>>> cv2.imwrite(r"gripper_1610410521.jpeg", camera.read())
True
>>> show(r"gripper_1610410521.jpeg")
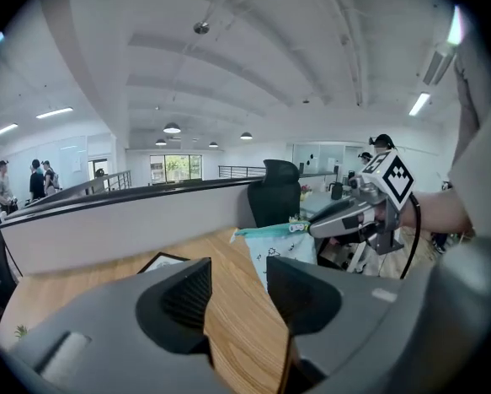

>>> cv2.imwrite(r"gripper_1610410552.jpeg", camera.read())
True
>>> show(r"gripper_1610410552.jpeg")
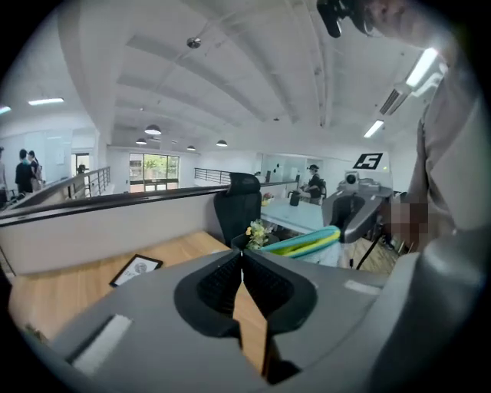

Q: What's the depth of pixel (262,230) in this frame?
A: 37.3 inches.
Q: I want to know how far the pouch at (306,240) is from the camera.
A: 5.1 inches.
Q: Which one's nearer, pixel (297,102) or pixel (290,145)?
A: Pixel (297,102).
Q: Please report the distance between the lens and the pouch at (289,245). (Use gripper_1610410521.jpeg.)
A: 7.9 inches.
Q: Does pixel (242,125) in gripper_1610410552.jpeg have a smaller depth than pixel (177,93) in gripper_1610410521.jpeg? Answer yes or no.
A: No.
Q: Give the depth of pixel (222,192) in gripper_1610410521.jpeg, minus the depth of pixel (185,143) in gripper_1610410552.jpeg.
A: -202.2 inches.
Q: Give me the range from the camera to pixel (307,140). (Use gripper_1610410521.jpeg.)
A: 181.4 inches.
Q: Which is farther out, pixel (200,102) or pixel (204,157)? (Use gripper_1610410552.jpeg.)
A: Pixel (204,157).
